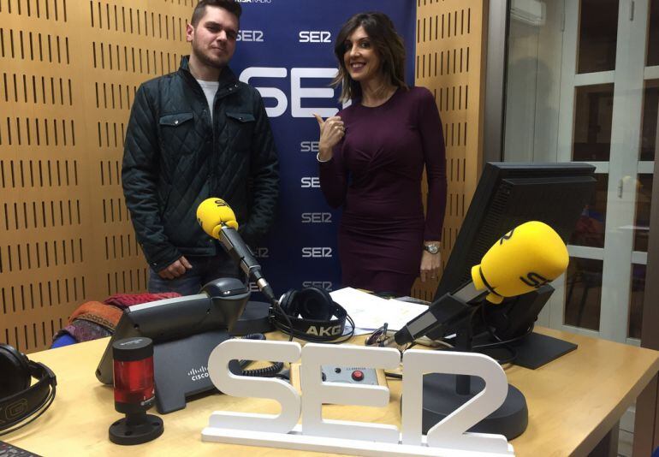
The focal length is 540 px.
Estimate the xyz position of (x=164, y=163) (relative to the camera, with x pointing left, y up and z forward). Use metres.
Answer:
(0.80, 0.31, 2.61)

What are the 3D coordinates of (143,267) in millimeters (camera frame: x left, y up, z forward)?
(1025, -214, 2949)

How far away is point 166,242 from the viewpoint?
2547 millimetres

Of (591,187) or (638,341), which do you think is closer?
(591,187)

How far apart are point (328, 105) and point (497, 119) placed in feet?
2.99

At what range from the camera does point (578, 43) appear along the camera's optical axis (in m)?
2.58

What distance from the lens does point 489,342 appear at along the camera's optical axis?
1375 millimetres

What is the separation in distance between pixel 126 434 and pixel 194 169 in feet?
5.82

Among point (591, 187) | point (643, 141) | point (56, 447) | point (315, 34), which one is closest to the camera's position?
point (56, 447)

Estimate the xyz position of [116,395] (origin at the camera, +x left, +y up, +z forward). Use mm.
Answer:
(383, -302, 965)

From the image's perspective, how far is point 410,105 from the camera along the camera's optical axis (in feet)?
8.39

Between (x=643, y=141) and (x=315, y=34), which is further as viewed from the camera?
(x=315, y=34)

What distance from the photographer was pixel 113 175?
2805 millimetres

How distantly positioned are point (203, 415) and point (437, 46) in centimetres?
247

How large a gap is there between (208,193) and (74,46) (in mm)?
975

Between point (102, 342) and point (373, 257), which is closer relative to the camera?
point (102, 342)

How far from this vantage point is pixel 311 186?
302cm

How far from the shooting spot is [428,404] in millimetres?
1009

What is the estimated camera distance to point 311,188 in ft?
9.93

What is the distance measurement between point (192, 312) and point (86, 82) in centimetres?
202

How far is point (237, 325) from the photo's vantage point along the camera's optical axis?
148cm

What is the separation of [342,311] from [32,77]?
2.00m

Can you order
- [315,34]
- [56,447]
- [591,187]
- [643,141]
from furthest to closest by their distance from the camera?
[315,34]
[643,141]
[591,187]
[56,447]
